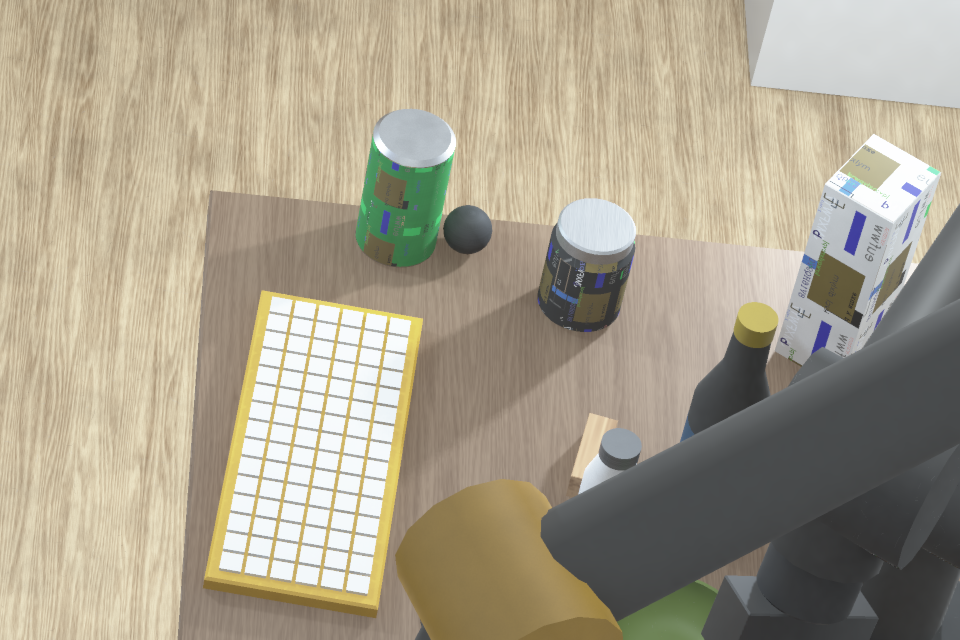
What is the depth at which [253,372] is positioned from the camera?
9.480 feet

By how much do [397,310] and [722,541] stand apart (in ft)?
3.587

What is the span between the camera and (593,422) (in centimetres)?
289.2

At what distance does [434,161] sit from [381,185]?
0.051 meters

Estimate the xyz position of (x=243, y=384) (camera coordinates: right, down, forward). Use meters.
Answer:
(-0.183, 0.050, 2.881)

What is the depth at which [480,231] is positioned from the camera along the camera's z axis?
9.860 feet

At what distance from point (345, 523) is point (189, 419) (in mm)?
929

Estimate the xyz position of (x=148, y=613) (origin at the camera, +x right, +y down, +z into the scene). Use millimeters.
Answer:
(-314, 278, 3529)

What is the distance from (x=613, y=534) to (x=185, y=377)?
6.172 ft

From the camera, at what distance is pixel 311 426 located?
285.6 cm

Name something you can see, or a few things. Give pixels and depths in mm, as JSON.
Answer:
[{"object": "ball", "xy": [467, 229], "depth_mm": 3002}, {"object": "box", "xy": [857, 251], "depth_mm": 2889}]

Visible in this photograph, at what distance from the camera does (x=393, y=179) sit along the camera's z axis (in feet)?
9.631

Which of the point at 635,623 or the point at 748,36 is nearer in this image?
the point at 635,623

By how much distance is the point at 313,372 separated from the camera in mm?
2895

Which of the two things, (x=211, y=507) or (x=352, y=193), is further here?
(x=352, y=193)

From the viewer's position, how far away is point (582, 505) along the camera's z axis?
191.0 centimetres

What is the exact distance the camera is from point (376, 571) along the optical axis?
277.2cm

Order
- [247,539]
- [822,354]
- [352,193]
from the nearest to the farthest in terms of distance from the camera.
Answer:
[822,354]
[247,539]
[352,193]
